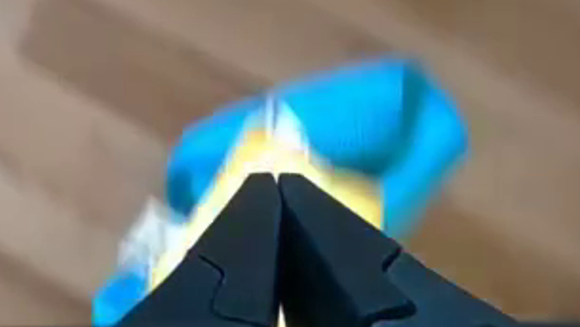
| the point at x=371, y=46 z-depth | 25.1 centimeters |
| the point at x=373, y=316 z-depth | 6.4 centimeters |
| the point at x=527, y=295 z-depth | 28.4 centimeters |
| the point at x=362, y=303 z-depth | 6.6 centimeters |
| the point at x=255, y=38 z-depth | 25.1 centimeters |
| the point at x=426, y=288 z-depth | 7.0 centimeters |
